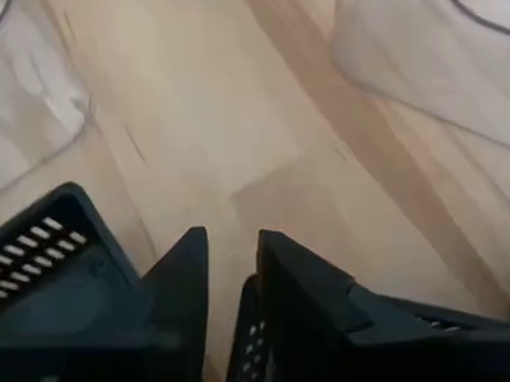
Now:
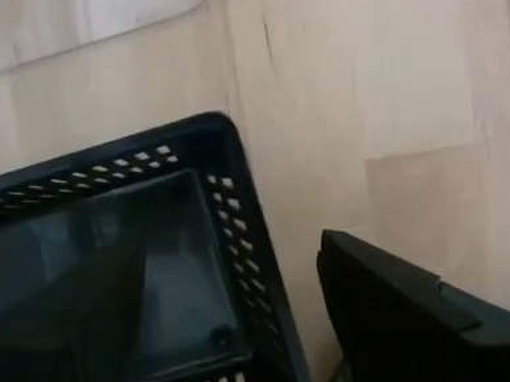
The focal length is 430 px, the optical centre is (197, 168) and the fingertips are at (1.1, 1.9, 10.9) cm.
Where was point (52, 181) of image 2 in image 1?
out of view
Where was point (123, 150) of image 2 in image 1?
[11, 228]
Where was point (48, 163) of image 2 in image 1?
out of view
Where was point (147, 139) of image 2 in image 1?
[27, 215]
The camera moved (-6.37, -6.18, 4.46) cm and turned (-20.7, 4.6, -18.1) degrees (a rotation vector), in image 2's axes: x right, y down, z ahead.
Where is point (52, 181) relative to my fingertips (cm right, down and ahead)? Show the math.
Same point in image 1: out of view, so can't triangulate
Estimated depth ≈ 13.3 cm
Right of the camera = (x - centre x) * depth / focal length = (52 - 197) * 13.3 / 430 = -4.5 cm
Down from the camera = (y - centre y) * depth / focal length = (181 - 168) * 13.3 / 430 = 0.4 cm
Offset = (right, down, depth) - fingertips = (-4.5, 0.4, 13.3) - (1.1, 1.9, 10.9) = (-5.6, -1.5, 2.4) cm
Would closing now pinch that exact spot? no
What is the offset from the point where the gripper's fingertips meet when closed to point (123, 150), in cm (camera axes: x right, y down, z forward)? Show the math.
Same point in image 1: (11, 228)
Lens distortion: small
Without the rotation = (11, 228) rotated by (20.7, -4.6, 18.1) degrees = (-25, 0)
Parallax in y = 0 - 150 = -150 px
Pixels from centre = 0 - 168 = -168 px
Depth = (focal length * move down - pixels from centre * move ahead) / parallax = (430 * (-6.18) - (-168) * 4.46) / (-150) = (-2657.4 - (-749.28)) / (-150) = -1908.12 / (-150) = 12.7 cm
Right of the camera = (x - centre x) * depth / focal length = (123 - 197) * 12.7 / 430 = -2.2 cm
Down from the camera = (y - centre y) * depth / focal length = (150 - 168) * 12.7 / 430 = -0.5 cm
Offset = (right, down, depth) - fingertips = (-2.2, -0.5, 12.7) - (1.1, 1.9, 10.9) = (-3.3, -2.4, 1.8) cm
Would closing now pinch that exact spot? no
